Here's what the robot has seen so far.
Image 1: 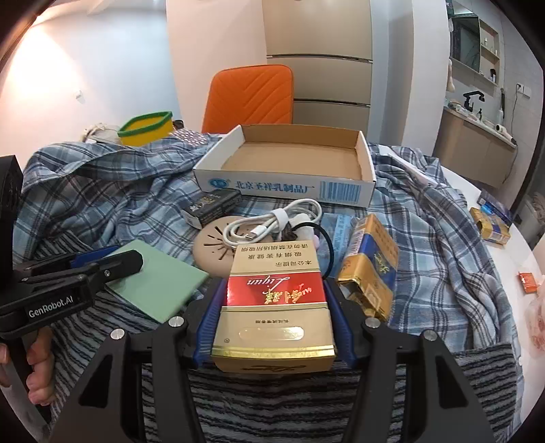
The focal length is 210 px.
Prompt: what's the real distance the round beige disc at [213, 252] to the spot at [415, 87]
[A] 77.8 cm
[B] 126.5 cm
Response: B

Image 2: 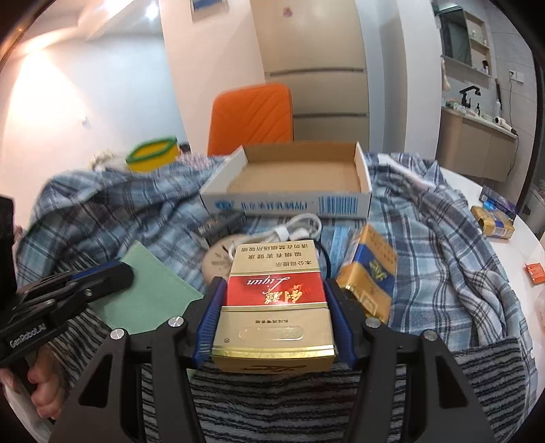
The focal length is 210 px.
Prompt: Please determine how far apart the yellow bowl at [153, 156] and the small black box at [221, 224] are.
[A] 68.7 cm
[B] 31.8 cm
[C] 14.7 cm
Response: B

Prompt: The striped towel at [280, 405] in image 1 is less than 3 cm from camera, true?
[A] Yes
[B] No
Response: B

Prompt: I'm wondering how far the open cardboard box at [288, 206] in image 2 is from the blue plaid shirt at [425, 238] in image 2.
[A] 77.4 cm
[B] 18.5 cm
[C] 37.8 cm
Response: B

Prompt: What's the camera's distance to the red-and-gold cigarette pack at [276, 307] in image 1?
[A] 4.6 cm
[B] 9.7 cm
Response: B

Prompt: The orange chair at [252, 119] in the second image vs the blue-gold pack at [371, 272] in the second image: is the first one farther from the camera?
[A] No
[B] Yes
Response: B

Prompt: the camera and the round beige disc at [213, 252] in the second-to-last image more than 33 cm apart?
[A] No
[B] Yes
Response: A

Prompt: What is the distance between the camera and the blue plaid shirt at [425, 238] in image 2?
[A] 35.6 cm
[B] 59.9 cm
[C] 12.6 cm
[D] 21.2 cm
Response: D

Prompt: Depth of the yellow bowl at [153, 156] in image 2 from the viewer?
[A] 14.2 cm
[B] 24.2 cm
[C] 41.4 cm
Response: C

